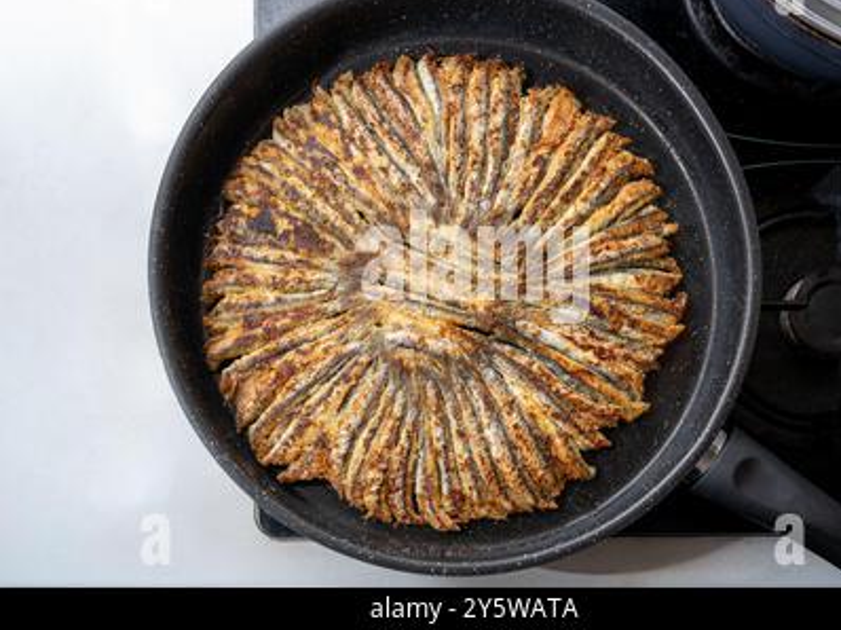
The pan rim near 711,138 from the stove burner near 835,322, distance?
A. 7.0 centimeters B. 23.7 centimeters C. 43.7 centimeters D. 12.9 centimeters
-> D. 12.9 centimeters
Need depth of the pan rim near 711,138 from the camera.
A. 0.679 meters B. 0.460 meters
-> A. 0.679 meters
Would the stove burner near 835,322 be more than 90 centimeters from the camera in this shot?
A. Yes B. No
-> B. No
